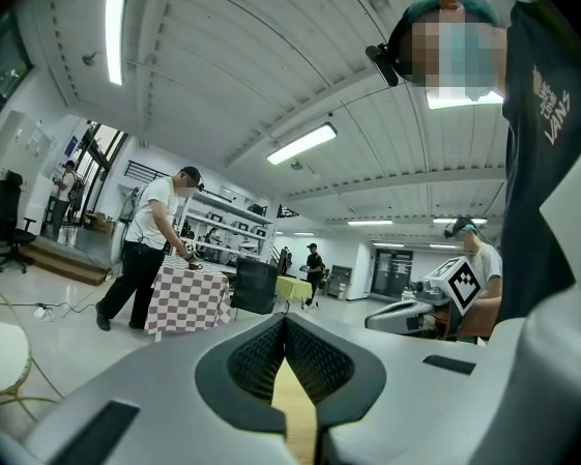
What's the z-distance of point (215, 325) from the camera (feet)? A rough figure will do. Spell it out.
Four feet
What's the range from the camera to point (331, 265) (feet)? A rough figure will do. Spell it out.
Nineteen feet
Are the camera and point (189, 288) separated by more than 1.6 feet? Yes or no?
Yes
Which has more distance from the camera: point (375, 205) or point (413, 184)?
Point (375, 205)
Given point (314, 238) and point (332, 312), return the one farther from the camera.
Point (314, 238)
